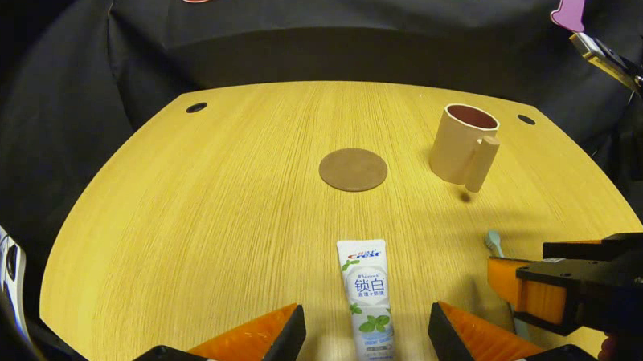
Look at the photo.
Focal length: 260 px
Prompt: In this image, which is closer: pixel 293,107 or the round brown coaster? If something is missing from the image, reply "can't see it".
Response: The round brown coaster

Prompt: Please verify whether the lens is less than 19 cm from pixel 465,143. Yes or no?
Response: No

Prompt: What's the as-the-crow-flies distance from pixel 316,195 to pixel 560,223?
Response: 34.7 cm

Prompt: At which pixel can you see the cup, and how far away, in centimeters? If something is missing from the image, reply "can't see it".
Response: 464,143, 26.5 cm

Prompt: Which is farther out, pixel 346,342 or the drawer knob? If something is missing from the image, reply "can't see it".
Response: can't see it

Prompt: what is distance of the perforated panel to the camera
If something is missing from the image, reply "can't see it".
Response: can't see it

